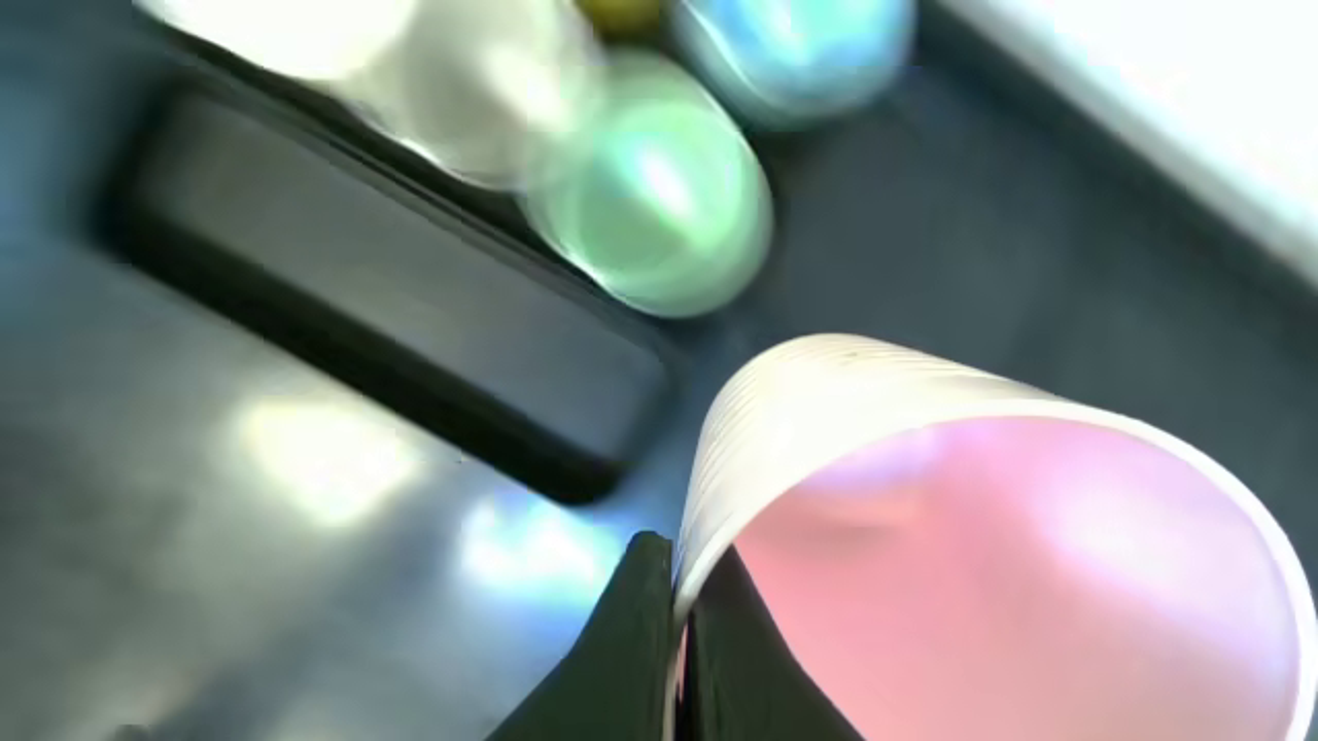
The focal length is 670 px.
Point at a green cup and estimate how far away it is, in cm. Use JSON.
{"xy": [657, 206], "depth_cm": 24.3}
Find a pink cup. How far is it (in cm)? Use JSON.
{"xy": [989, 556], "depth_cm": 14.2}
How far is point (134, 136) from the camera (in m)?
0.293
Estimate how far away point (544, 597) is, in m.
0.333
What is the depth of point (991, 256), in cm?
33.8
